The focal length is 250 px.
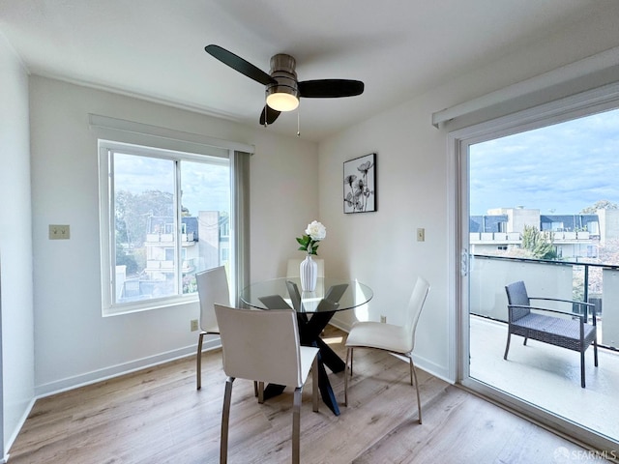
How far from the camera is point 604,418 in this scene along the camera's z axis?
4.91ft

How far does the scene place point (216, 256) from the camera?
9.29 feet

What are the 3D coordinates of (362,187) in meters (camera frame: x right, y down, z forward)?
(0.60, -0.51, 2.88)

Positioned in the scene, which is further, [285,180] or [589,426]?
[285,180]

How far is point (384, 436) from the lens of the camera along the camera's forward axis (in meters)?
1.54

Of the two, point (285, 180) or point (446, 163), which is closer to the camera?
point (446, 163)

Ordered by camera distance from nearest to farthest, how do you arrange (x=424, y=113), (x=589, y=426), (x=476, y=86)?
(x=589, y=426)
(x=476, y=86)
(x=424, y=113)

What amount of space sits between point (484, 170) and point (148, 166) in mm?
2950

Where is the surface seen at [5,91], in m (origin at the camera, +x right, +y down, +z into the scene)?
(-1.83, -0.85, 1.52)

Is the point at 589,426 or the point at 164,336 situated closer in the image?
the point at 589,426

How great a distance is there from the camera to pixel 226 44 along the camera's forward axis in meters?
1.63

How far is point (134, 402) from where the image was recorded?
1.88 metres

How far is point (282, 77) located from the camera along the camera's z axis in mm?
1636

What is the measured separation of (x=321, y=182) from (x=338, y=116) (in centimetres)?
98

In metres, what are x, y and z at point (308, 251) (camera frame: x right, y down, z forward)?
(-0.01, 0.17, 2.21)

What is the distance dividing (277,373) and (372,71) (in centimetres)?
213

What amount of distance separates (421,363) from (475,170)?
1746mm

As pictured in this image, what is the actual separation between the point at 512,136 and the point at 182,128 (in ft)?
9.24

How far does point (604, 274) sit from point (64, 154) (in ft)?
12.5

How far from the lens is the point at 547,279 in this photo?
5.65 feet

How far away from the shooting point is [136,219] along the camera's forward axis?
2.38m

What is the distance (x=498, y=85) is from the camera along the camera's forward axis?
5.86ft

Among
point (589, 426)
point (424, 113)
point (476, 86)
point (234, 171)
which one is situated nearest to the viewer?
point (589, 426)
